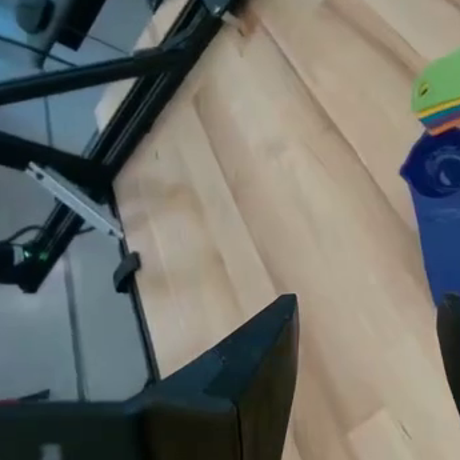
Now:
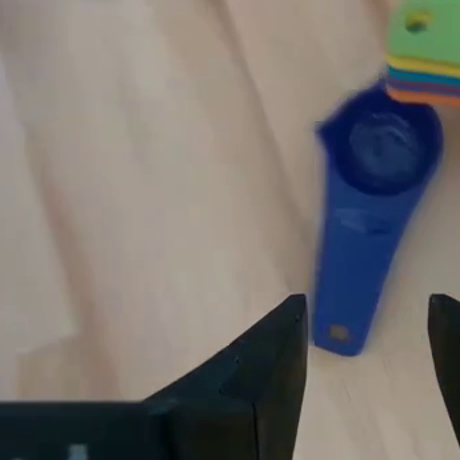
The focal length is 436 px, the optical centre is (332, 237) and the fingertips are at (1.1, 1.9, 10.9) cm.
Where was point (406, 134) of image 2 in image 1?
[456, 153]
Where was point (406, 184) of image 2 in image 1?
out of view
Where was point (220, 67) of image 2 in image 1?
[341, 159]
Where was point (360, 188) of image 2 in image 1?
[434, 196]
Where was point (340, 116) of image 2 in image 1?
[410, 157]
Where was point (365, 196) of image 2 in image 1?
[436, 196]
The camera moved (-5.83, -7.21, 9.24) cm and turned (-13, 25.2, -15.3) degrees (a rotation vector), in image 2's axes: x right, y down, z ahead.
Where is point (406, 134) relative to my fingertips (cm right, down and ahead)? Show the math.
Same point in image 1: (456, 153)
Lens distortion: small
With the camera's turn undone = (456, 153) rotated by (13, -25.2, 15.3) degrees = (296, 61)
Disparity in x = 296 - 406 = -110 px
Pixels from centre = 296 - 332 = -36 px
Depth = (focal length * move right - pixels from centre * move ahead) / disparity = (436 * (-5.83) - (-36) * 9.24) / (-110) = (-2541.88 - (-332.64)) / (-110) = -2209.24 / (-110) = 20.1 cm
Right of the camera = (x - centre x) * depth / focal length = (406 - 332) * 20.1 / 436 = 3.4 cm
Down from the camera = (y - centre y) * depth / focal length = (134 - 237) * 20.1 / 436 = -4.7 cm
Offset = (right, down, depth) - fingertips = (3.4, -4.7, 20.1) - (1.1, 1.9, 10.9) = (2.3, -6.6, 9.2) cm
If I closed now, would that point be between the fingertips? no
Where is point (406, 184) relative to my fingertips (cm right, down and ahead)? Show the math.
Same point in image 1: out of view, so can't triangulate
Estimated depth ~ 19.5 cm
Right of the camera = (x - centre x) * depth / focal length = (406 - 332) * 19.5 / 436 = 3.3 cm
Down from the camera = (y - centre y) * depth / focal length = (184 - 237) * 19.5 / 436 = -2.4 cm
Offset = (right, down, depth) - fingertips = (3.3, -2.4, 19.5) - (1.1, 1.9, 10.9) = (2.2, -4.3, 8.6) cm
If I closed now, would that point be between the fingertips? no
